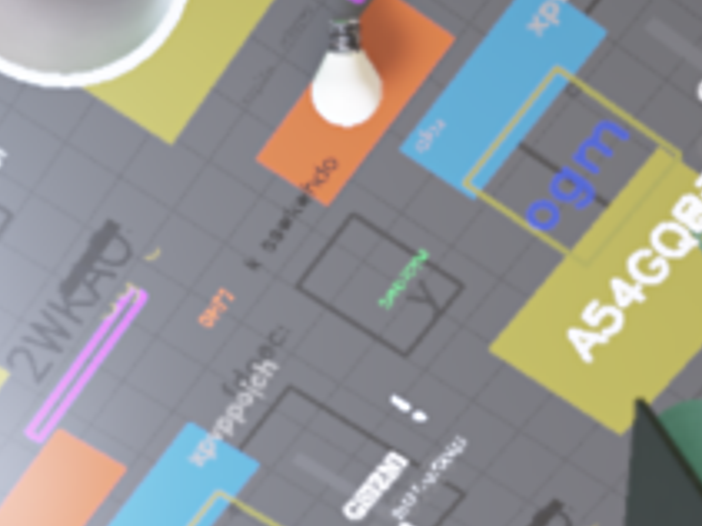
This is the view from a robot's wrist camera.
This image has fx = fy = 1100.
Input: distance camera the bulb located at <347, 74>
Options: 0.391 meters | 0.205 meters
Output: 0.391 meters
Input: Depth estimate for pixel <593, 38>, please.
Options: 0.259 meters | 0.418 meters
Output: 0.418 meters
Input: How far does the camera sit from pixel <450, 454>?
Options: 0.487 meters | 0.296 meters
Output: 0.487 meters
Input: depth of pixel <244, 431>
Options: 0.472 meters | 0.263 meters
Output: 0.472 meters
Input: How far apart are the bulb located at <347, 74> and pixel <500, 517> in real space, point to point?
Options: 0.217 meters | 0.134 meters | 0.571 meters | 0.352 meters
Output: 0.217 meters
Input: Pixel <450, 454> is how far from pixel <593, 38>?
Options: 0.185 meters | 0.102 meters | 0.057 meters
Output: 0.185 meters
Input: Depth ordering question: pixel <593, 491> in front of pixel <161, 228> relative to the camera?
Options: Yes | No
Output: No
